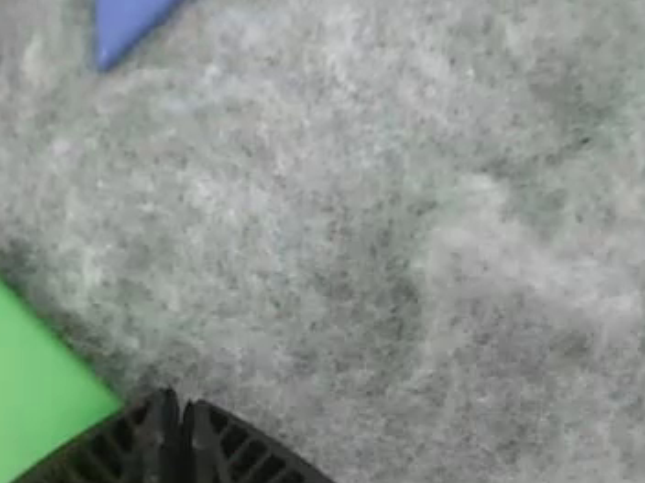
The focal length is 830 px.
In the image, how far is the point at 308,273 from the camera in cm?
12.9

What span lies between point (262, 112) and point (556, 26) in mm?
48

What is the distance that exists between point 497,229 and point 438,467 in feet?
0.13

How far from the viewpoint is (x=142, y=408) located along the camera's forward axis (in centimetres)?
11.3

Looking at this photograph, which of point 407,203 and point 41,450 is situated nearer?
point 41,450

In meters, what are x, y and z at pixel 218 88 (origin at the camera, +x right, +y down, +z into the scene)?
(-0.016, -0.023, 0.125)

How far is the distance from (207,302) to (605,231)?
2.53 inches

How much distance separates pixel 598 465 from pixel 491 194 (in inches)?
1.87

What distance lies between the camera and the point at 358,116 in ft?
0.43

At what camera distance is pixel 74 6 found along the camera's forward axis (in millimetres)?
119

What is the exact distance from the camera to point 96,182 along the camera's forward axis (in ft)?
0.40

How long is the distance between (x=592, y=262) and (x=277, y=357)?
0.05 metres

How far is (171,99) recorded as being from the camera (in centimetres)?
12.3

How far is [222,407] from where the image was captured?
126mm

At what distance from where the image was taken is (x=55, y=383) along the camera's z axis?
0.11 meters

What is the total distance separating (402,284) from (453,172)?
19 mm

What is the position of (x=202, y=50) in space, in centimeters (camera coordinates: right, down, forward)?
(-1.8, -2.9, 12.4)

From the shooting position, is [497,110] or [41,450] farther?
[497,110]

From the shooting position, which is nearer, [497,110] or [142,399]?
[142,399]

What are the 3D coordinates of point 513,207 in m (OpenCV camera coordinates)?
(0.030, -0.005, 0.136)

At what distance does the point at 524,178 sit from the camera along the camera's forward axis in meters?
0.14
